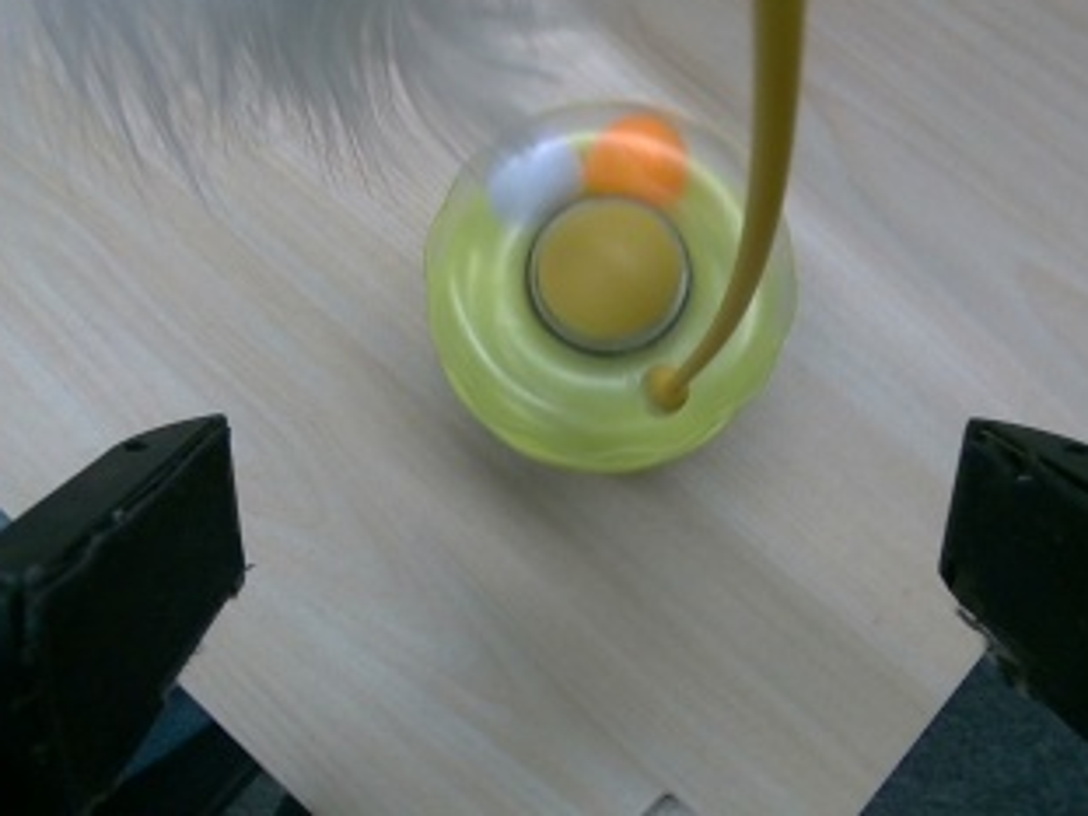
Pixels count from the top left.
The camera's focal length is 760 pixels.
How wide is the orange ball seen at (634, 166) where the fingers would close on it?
around 2.3 cm
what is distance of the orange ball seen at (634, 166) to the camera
around 17.4 cm
